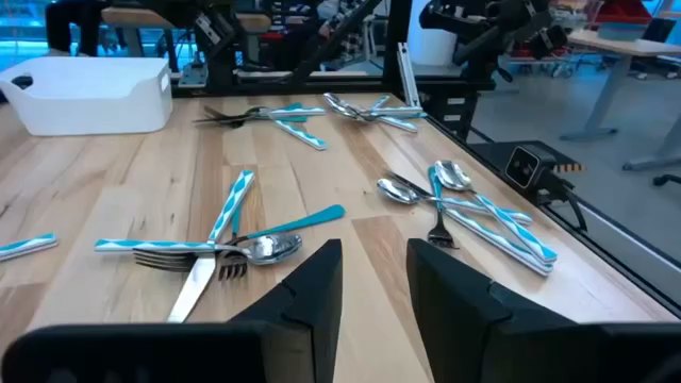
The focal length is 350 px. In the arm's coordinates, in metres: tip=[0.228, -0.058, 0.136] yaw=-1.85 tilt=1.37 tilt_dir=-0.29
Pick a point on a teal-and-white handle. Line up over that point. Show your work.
Teal-and-white handle: at (22, 248)
Where the gripper would land: below the image
Error right in the image ≈ -0.279 m
Error up in the image ≈ 0.144 m
Image right, in the arm's axes = (cos(yaw), sin(yaw)) = (cos(-1.85), sin(-1.85)) = (-0.276, -0.961)
Image up, in the arm's axes = (-sin(yaw), cos(yaw)) = (0.961, -0.276)
Move = error right × image right + error up × image up = -0.279 × (-0.276, -0.961) + 0.144 × (0.961, -0.276) = (0.215, 0.228) m
New position = tip + move = (0.228, -0.058) + (0.215, 0.228) = (0.443, 0.170) m
Length of the move = √(0.215² + 0.228²) = 0.313 m
Lined up before the move (within 0.02 m)? 0.313 ≥ 0.02, so no
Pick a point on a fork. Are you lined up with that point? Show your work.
Fork: at (441, 232)
Where the gripper would land: below the image
Error right in the image ≈ 0.101 m
Error up in the image ≈ 0.204 m
Image right, in the arm's axes = (cos(yaw), sin(yaw)) = (cos(-1.85), sin(-1.85)) = (-0.276, -0.961)
Image up, in the arm's axes = (-sin(yaw), cos(yaw)) = (0.961, -0.276)
Move = error right × image right + error up × image up = 0.101 × (-0.276, -0.961) + 0.204 × (0.961, -0.276) = (0.168, -0.153) m
New position = tip + move = (0.228, -0.058) + (0.168, -0.153) = (0.396, -0.211) m
Length of the move = √(0.168² + (-0.153)²) = 0.227 m
Lined up (within 0.02 m)? 0.227 ≥ 0.02, so no
